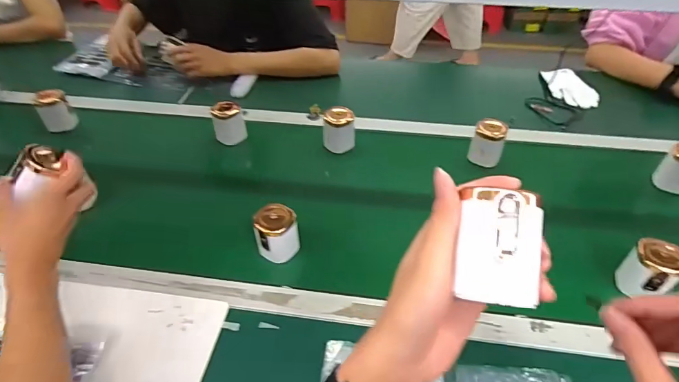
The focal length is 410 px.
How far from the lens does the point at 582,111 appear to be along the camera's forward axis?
0.895 m

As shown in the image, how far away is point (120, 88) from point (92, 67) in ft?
0.259

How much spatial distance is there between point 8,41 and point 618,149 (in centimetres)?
151.3

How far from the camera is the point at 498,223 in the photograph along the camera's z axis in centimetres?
25.8

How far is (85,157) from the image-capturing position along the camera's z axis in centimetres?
91.6

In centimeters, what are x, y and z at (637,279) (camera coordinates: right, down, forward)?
(41.0, 12.2, 55.8)

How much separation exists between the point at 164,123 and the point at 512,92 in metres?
0.872

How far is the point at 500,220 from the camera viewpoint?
10.14 inches

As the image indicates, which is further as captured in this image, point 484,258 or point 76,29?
point 76,29

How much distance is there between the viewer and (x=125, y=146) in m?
0.976

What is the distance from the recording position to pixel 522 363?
1.617ft

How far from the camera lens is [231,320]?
0.552 m

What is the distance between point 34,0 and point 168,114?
1.940 ft

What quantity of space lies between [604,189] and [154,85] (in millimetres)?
1101

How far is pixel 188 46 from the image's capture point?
0.963 m

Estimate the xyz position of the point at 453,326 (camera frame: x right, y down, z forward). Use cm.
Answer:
(8.0, 9.5, 28.5)

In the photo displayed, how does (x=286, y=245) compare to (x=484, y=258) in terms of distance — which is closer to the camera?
(x=484, y=258)

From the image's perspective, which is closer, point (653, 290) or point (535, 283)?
point (535, 283)

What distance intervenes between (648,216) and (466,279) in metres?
0.747

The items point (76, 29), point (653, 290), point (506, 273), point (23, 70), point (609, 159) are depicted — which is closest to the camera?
point (506, 273)

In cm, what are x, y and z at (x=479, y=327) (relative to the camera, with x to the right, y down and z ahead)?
(18.1, 17.7, 52.6)

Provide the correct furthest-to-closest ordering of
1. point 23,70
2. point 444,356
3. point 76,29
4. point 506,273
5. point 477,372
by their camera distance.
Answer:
point 76,29, point 23,70, point 477,372, point 444,356, point 506,273

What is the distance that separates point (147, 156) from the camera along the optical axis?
1014 millimetres
